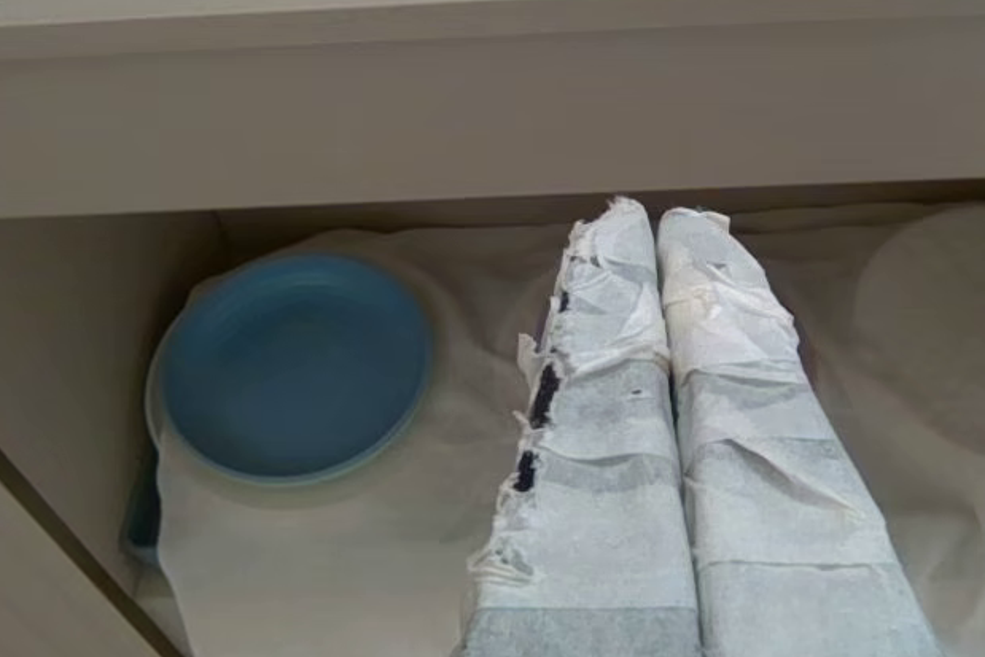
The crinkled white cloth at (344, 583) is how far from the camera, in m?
0.710 meters
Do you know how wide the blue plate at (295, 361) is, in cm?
19.8 centimeters
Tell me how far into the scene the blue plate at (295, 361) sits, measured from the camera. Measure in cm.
79.4 centimeters
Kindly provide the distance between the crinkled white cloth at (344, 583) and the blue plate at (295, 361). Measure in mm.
179 millimeters
